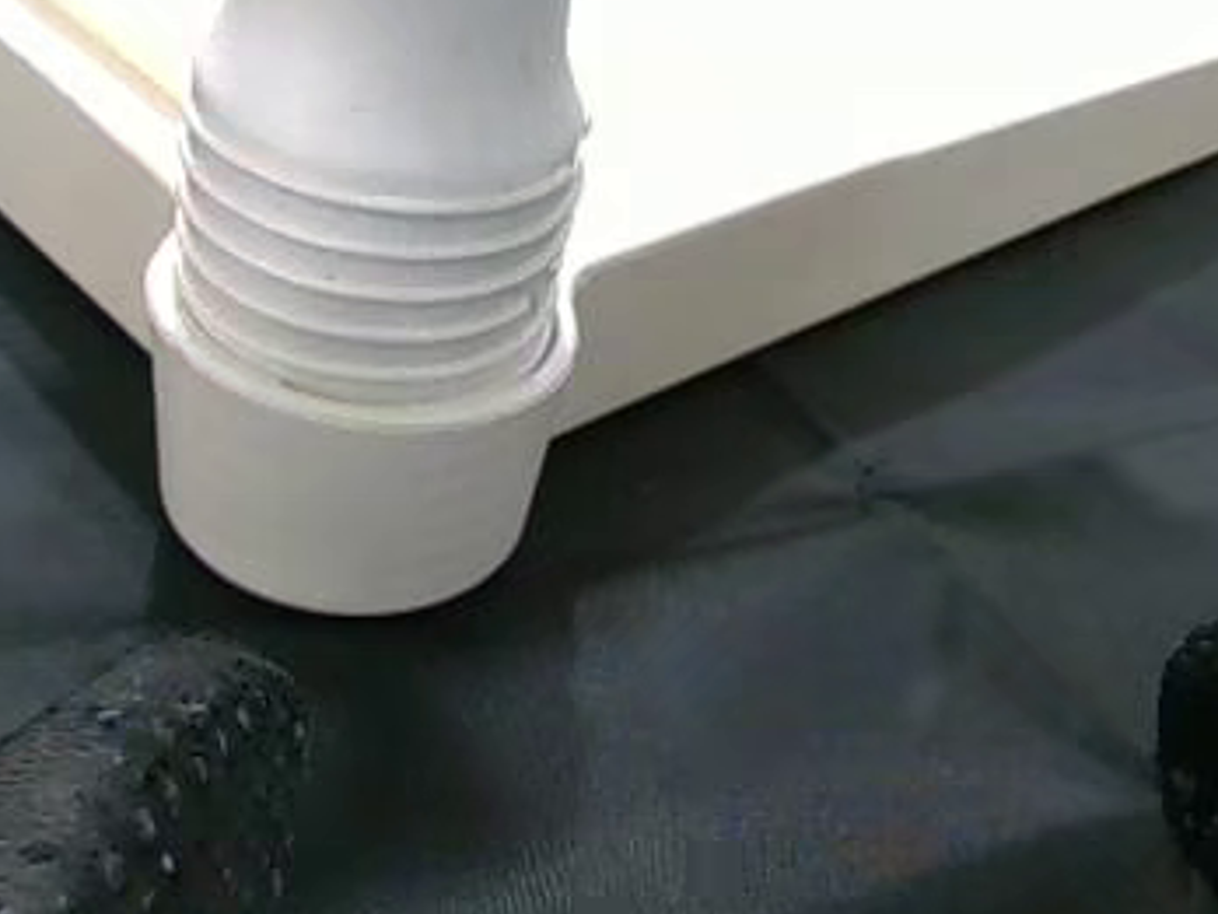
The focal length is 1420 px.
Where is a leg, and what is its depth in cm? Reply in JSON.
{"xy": [390, 246], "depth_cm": 15.8}
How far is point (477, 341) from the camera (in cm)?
17.4
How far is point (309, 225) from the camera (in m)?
0.157
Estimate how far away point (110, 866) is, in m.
0.069
